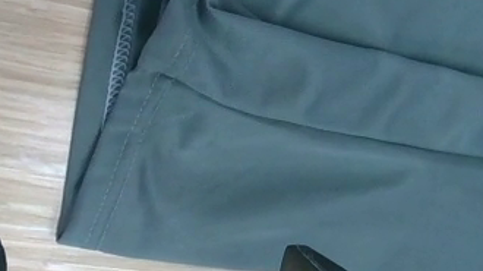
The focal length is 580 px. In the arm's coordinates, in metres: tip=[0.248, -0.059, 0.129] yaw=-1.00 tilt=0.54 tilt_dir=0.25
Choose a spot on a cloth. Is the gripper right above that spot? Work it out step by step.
Cloth: pixel (356, 56)
Spot straight below the gripper: (102, 128)
Gap right in the picture ≈ 0.118 m
Gap up in the picture ≈ 0.029 m
Picture right, in the arm's axes = (cos(yaw), sin(yaw)) = (cos(-1.00), sin(-1.00)) = (0.540, -0.841)
Picture up, in the arm's axes = (-sin(yaw), cos(yaw)) = (0.841, 0.540)
Move = gap right × picture right + gap up × picture up = 0.118 × (0.540, -0.841) + 0.029 × (0.841, 0.540) = (0.088, -0.084) m
Target = tip + move = (0.248, -0.059) + (0.088, -0.084) = (0.336, -0.143) m
Distance to move = √(0.088² + (-0.084)²) = 0.122 m
Lined up (within 0.02 m)? 0.122 ≥ 0.02, so no
